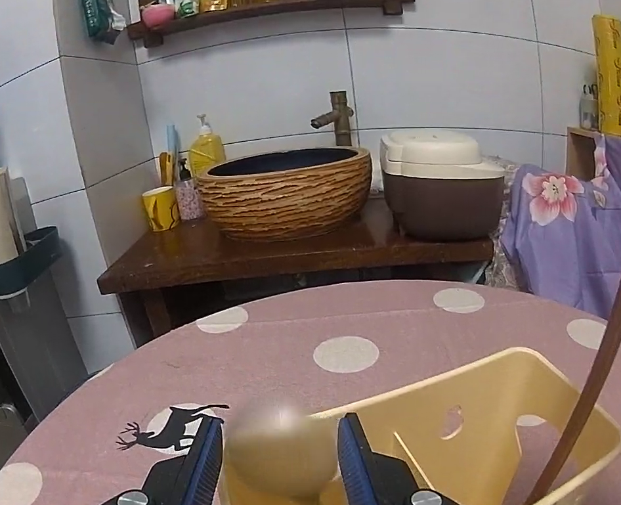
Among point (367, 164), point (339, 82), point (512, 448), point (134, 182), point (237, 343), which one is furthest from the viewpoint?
point (339, 82)

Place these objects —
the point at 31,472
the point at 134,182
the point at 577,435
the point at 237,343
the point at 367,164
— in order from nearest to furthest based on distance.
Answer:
the point at 577,435 → the point at 31,472 → the point at 237,343 → the point at 367,164 → the point at 134,182

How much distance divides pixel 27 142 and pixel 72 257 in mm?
290

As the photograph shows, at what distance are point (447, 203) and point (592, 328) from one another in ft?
1.085

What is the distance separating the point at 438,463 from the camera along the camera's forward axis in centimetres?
16.5

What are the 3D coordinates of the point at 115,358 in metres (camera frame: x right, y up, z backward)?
(-0.488, -0.252, -0.898)

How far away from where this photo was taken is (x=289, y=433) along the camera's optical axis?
0.397 feet

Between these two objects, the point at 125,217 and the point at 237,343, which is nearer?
the point at 237,343

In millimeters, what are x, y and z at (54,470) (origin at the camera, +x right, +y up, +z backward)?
(-242, -197, -282)

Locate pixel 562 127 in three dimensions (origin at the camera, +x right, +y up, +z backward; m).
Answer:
(0.810, 0.437, -1.079)

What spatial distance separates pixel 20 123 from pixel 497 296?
96.6 cm

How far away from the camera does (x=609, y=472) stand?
0.228 m

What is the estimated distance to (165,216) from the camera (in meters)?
1.002

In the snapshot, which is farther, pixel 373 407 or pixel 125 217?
pixel 125 217

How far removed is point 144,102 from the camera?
1064 millimetres

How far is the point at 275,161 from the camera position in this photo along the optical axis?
1041 millimetres

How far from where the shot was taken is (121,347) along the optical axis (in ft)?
2.913

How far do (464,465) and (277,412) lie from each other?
11.5 centimetres

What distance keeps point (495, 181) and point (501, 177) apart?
0.020 metres

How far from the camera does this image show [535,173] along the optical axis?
74.9 cm

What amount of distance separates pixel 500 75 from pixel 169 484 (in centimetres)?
128.4

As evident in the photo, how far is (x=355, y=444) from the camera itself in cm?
9.4

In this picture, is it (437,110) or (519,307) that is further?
(437,110)
